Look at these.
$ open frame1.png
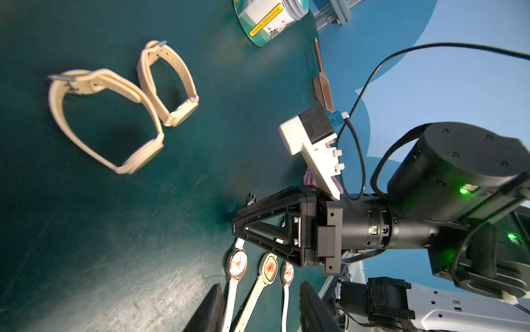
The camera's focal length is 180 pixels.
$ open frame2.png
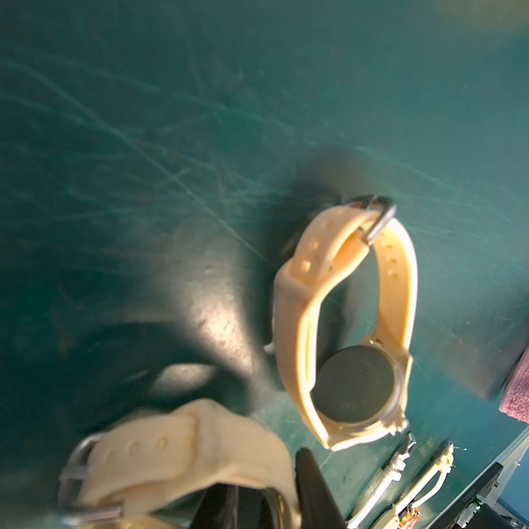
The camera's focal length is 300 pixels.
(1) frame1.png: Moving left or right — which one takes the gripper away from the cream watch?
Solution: right
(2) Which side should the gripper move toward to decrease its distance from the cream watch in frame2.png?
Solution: right
